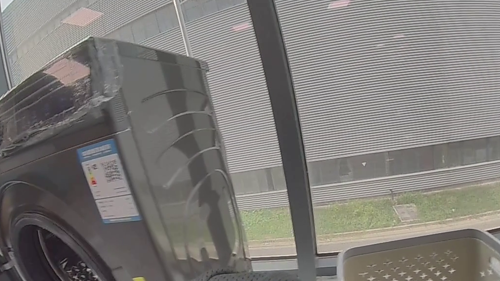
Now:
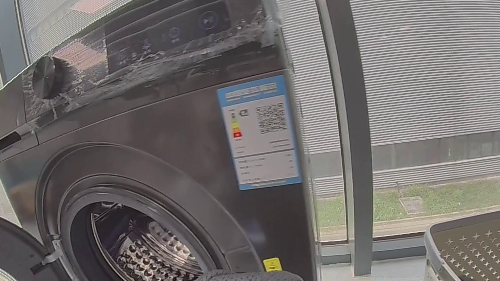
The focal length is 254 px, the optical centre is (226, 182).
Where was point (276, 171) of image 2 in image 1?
[122, 211]
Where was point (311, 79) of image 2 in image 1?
[250, 101]
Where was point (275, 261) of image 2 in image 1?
[141, 279]
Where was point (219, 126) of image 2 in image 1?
[82, 176]
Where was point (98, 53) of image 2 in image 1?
[11, 118]
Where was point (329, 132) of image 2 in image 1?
[270, 151]
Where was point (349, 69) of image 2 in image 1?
[278, 93]
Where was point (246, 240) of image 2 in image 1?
[119, 261]
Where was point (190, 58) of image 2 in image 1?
[57, 127]
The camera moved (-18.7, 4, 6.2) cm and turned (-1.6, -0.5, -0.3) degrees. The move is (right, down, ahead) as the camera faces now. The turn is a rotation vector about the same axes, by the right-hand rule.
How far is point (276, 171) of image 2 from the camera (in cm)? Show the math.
In image 1: (122, 211)
Lens distortion: small
With the camera's turn undone = (122, 211) rotated by (1.6, 0.5, 0.3) degrees = (125, 203)
Shift in x = 125 - 276 = -151 px
Pixels from centre = 125 - 226 = -101 px
Depth = (focal length × move right - pixels from centre × move ahead) / shift = (254 × (-18.7) - (-101) × 6.2) / (-151) = (-4749.8 - (-626.2)) / (-151) = -4123.6 / (-151) = 27.3 cm
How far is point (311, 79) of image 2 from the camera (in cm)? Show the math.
In image 1: (250, 101)
Lens distortion: too large to triangulate
Depth ≈ 78.1 cm
